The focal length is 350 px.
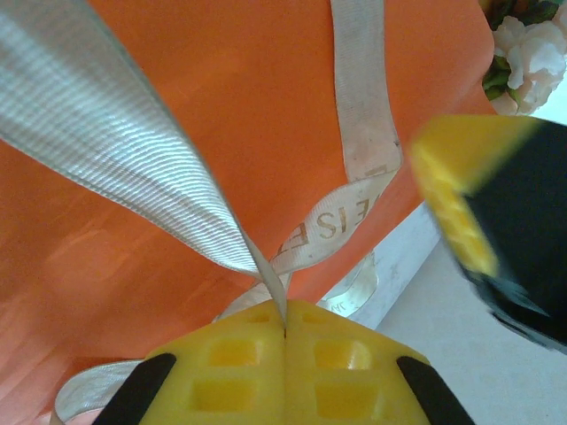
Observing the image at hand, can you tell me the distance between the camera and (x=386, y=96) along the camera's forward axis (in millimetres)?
155

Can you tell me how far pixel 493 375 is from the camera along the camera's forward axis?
0.582m

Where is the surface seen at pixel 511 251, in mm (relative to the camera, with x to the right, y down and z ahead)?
(74, 13, 111)

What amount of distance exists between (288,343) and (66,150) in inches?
2.84

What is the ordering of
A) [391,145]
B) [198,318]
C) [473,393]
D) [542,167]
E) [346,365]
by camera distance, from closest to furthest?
[346,365], [542,167], [198,318], [391,145], [473,393]

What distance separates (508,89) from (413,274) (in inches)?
17.38

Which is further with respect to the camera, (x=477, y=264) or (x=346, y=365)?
(x=477, y=264)

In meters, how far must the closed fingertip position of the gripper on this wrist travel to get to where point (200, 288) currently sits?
0.056

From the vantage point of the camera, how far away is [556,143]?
111 millimetres

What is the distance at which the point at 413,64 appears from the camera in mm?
156

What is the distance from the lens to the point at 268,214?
0.144m

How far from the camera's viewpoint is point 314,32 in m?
0.115

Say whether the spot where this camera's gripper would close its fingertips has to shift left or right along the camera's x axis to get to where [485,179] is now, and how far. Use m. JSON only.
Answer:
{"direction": "right", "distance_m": 0.067}

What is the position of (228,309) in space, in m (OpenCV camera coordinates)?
(-0.024, 0.044, 0.154)

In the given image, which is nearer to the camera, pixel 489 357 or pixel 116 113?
pixel 116 113

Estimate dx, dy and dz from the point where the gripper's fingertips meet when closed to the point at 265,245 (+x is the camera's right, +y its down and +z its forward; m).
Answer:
(-0.008, -0.015, 0.056)

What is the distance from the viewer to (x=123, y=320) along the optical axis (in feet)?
0.409

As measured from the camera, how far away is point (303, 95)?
0.126 meters

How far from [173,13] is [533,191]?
12.0 cm

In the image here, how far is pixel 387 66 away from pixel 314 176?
0.185 feet

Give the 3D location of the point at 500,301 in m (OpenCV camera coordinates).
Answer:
(0.082, 0.034, 0.129)

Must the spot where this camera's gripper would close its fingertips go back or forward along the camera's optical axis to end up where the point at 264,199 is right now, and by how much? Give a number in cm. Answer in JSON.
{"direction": "forward", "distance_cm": 4.4}

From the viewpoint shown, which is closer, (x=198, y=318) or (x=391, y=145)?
(x=198, y=318)

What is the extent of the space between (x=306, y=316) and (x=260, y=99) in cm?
7.1

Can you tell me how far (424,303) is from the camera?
658 mm

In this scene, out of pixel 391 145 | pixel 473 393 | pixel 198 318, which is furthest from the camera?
pixel 473 393
